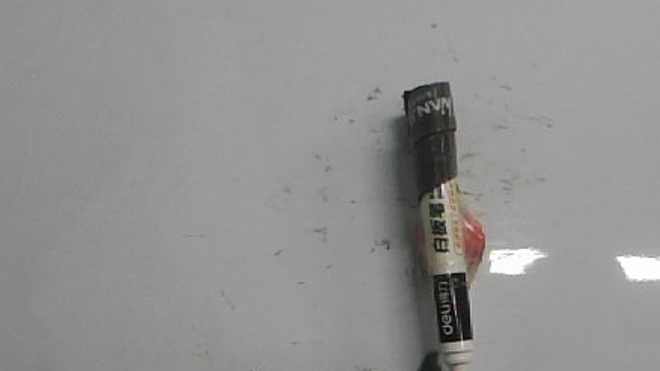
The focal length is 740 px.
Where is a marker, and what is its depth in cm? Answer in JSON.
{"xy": [428, 104], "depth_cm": 30.5}
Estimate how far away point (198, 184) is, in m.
0.332
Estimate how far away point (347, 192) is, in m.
0.331
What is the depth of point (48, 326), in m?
0.327
